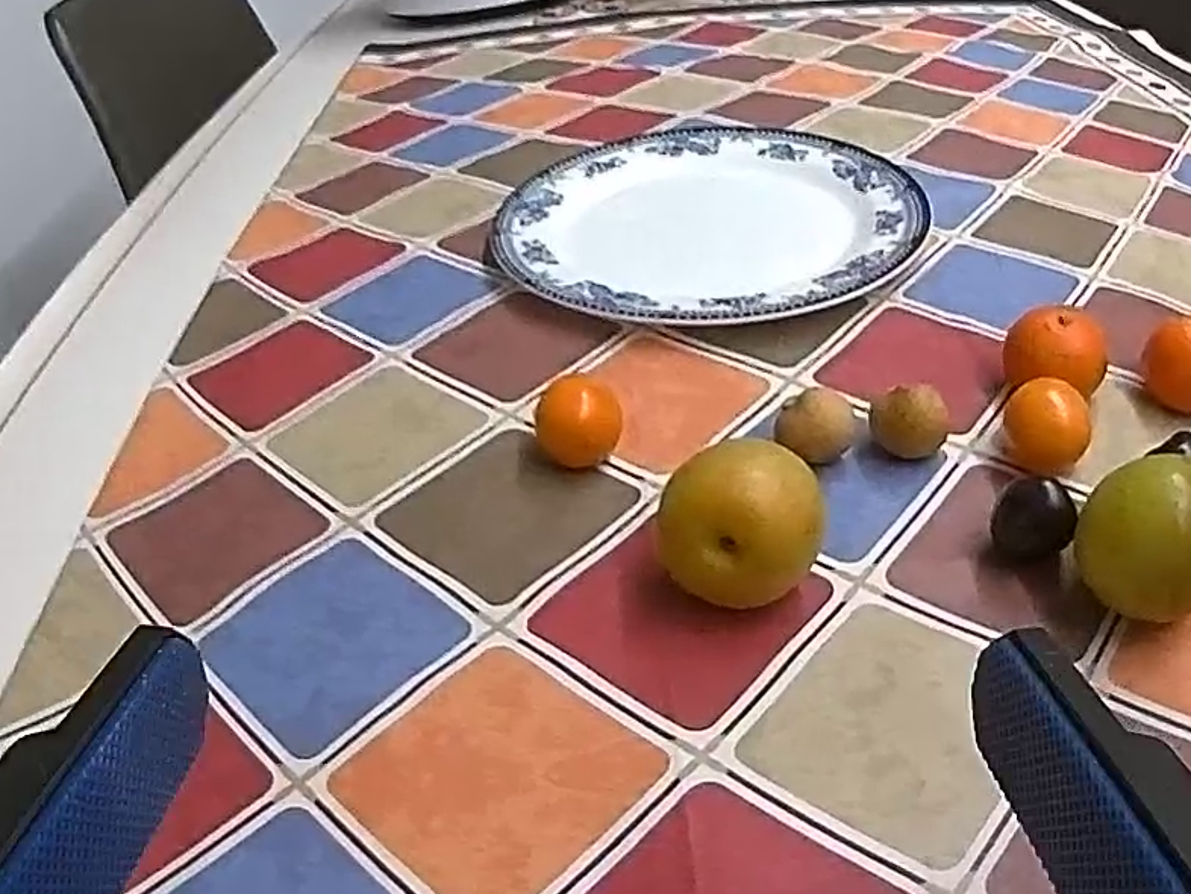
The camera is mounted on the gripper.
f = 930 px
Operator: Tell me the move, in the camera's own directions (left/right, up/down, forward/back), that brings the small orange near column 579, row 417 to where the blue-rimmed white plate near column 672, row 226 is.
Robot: right 45 millimeters, up 89 millimeters, forward 156 millimeters
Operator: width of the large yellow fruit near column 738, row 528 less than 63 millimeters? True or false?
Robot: true
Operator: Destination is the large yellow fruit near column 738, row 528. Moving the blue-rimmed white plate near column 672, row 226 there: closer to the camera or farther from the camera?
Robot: closer
